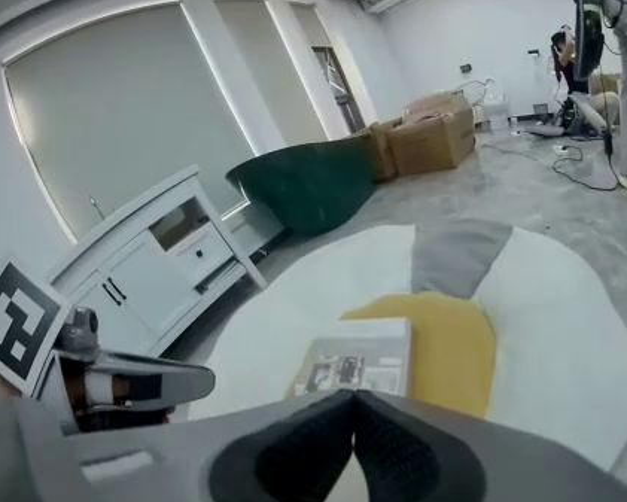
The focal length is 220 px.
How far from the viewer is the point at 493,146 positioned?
1.768 metres

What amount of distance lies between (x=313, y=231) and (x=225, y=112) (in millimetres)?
1306

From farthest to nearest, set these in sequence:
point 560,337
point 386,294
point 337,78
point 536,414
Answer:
point 337,78, point 386,294, point 560,337, point 536,414

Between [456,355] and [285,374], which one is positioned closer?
[456,355]

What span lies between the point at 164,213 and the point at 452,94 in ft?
7.915

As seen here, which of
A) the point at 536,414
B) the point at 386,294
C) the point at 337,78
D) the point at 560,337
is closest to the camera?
the point at 536,414

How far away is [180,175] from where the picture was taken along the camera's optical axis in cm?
107.0

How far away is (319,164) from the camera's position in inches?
54.49

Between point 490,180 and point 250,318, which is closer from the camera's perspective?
point 250,318

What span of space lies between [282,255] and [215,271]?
0.563 m

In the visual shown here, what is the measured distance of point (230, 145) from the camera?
6.114ft

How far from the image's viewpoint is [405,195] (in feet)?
5.115

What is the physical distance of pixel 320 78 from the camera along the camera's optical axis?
2.258 metres

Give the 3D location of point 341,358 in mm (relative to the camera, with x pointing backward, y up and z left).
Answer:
(-316, -162, -39)

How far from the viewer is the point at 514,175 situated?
1.105 meters

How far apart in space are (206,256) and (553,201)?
173.0 cm

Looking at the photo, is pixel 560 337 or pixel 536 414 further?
pixel 560 337

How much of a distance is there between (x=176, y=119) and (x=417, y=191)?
74.40 inches

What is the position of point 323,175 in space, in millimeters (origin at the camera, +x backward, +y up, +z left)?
(-1420, 478, -57)

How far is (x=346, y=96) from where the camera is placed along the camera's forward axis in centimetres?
286.8

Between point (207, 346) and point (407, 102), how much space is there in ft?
13.914

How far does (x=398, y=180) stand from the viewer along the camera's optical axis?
195.6cm

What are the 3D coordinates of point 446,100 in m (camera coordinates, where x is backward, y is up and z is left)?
(-1.703, 1.429, -1.131)
